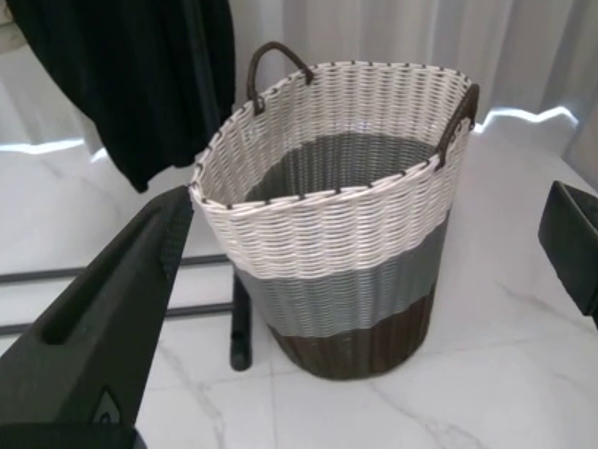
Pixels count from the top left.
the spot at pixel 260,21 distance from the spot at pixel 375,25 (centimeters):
33
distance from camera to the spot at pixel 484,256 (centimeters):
108
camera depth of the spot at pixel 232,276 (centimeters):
107
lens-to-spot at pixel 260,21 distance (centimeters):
126
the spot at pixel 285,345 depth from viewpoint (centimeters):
84
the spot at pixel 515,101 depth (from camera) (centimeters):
155
